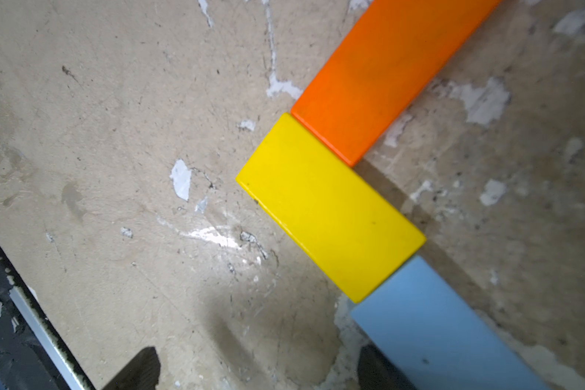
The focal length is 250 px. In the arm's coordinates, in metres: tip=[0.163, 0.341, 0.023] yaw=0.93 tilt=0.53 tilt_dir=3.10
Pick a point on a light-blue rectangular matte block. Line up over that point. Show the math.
Light-blue rectangular matte block: at (476, 380)
Going straight down, the gripper lands at: (268, 340)
Error right in the picture ≈ 0.069 m
Error up in the picture ≈ 0.006 m (measured parallel to the ground, though from here the point appears below the landing spot)
Picture right, in the arm's axes = (cos(yaw), sin(yaw)) = (cos(0.93), sin(0.93)) = (0.598, 0.802)
Picture up, in the arm's axes = (-sin(yaw), cos(yaw)) = (-0.802, 0.598)
Move = error right × picture right + error up × picture up = 0.069 × (0.598, 0.802) + 0.006 × (-0.802, 0.598) = (0.036, 0.059) m
New position = tip + move = (0.163, 0.341) + (0.036, 0.059) = (0.199, 0.400) m
Length of the move = √(0.036² + 0.059²) = 0.069 m
Lined up to begin with (within 0.02 m)? 0.069 ≥ 0.02, so no
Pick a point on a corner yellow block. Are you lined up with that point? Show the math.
Corner yellow block: at (357, 237)
Going straight down, the gripper lands at: (268, 340)
Error right in the picture ≈ 0.035 m
Error up in the picture ≈ 0.046 m
Picture right, in the arm's axes = (cos(yaw), sin(yaw)) = (cos(0.93), sin(0.93)) = (0.598, 0.802)
Picture up, in the arm's axes = (-sin(yaw), cos(yaw)) = (-0.802, 0.598)
Move = error right × picture right + error up × picture up = 0.035 × (0.598, 0.802) + 0.046 × (-0.802, 0.598) = (-0.016, 0.056) m
New position = tip + move = (0.163, 0.341) + (-0.016, 0.056) = (0.147, 0.397) m
Length of the move = √((-0.016)² + 0.056²) = 0.058 m
Lined up (within 0.02 m)? 0.058 ≥ 0.02, so no
